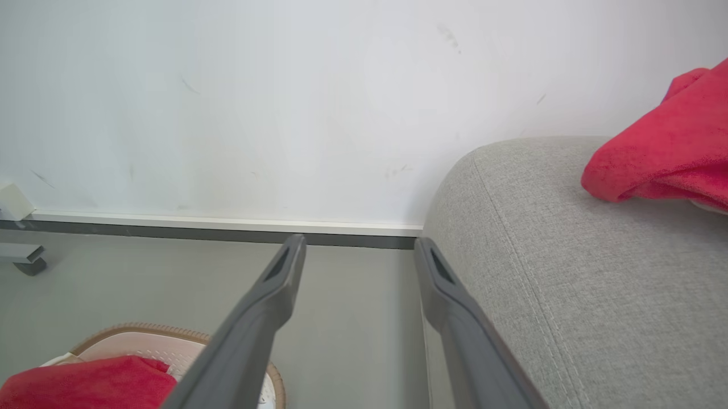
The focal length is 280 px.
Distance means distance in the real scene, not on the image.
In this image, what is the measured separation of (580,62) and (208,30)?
0.557m

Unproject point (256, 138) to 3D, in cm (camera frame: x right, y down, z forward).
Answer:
(-19.5, -16.6, 51.2)

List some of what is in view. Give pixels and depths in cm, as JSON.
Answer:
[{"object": "white wall", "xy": [227, 102], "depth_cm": 47.3}]

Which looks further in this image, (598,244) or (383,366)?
(383,366)

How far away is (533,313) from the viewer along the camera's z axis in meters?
0.178

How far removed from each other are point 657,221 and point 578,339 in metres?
0.115

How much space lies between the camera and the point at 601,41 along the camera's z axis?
0.371 meters

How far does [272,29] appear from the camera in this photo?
39.8cm

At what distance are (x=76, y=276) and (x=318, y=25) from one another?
0.749 m

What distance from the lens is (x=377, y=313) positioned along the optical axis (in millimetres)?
538

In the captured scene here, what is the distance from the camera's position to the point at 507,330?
185mm

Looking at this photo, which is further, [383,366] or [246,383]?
[383,366]

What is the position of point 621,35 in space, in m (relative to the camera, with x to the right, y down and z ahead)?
(0.370, -0.273, 0.363)

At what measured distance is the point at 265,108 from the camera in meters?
0.475

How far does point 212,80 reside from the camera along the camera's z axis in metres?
0.450

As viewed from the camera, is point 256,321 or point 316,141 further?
point 316,141

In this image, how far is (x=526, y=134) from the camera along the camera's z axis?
0.468m

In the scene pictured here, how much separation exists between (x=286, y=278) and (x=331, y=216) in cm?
53.8
